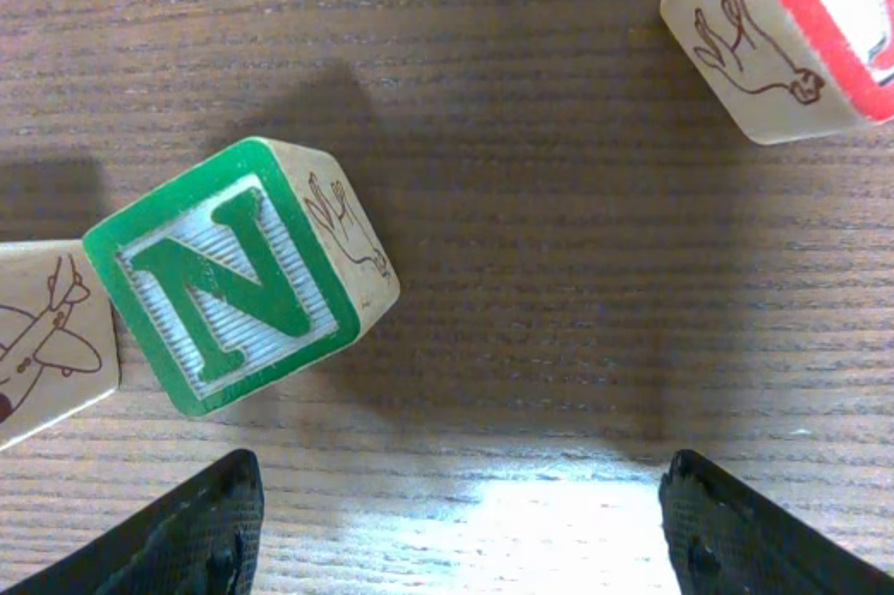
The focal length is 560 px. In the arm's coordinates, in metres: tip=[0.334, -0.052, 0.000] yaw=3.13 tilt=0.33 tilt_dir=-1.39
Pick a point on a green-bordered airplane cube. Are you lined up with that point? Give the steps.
Green-bordered airplane cube: pixel (7, 348)
Going straight down, the gripper lands at: (455, 455)
Error right in the image ≈ -0.065 m
Error up in the image ≈ 0.025 m
Image right, in the arm's axes = (cos(yaw), sin(yaw)) = (cos(3.13), sin(3.13)) = (-1.000, 0.012)
Image up, in the arm's axes = (-sin(yaw), cos(yaw)) = (-0.012, -1.000)
Move = error right * image right + error up * image up = -0.065 * (-1.000, 0.012) + 0.025 * (-0.012, -1.000) = (0.065, -0.026) m
New position = tip + move = (0.334, -0.052) + (0.065, -0.026) = (0.399, -0.078) m
Distance to move = sqrt(0.065^2 + (-0.026)^2) = 0.070 m
Lined up (within 0.02 m)? 0.070 >= 0.02, so no
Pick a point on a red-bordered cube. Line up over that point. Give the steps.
Red-bordered cube: pixel (833, 47)
Going straight down, the gripper lands at: (455, 455)
Error right in the image ≈ 0.044 m
Error up in the image ≈ 0.066 m
Image right, in the arm's axes = (cos(yaw), sin(yaw)) = (cos(3.13), sin(3.13)) = (-1.000, 0.012)
Image up, in the arm's axes = (-sin(yaw), cos(yaw)) = (-0.012, -1.000)
Move = error right * image right + error up * image up = 0.044 * (-1.000, 0.012) + 0.066 * (-0.012, -1.000) = (-0.045, -0.065) m
New position = tip + move = (0.334, -0.052) + (-0.045, -0.065) = (0.289, -0.117) m
Distance to move = sqrt((-0.045)^2 + (-0.065)^2) = 0.079 m
Already lined up (within 0.02 m)? 0.079 >= 0.02, so no
